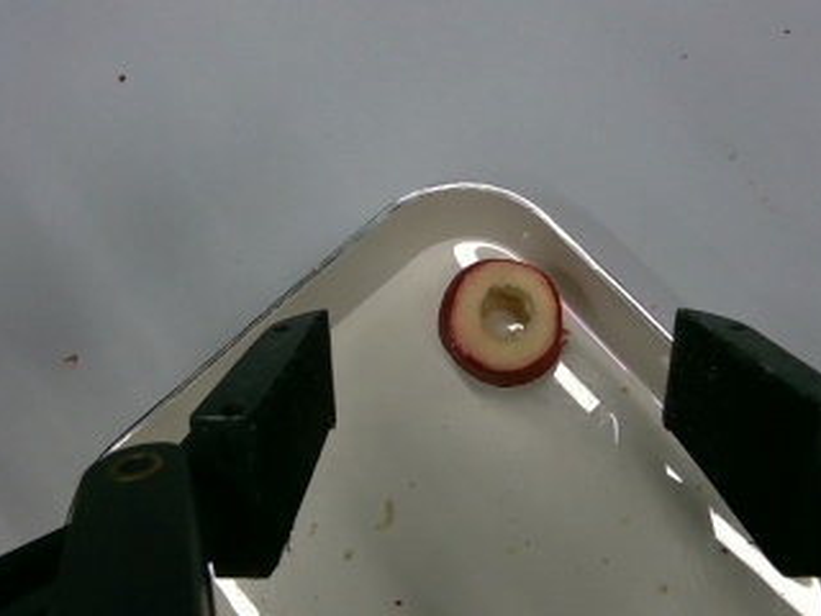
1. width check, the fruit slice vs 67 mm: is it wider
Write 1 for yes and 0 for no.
0
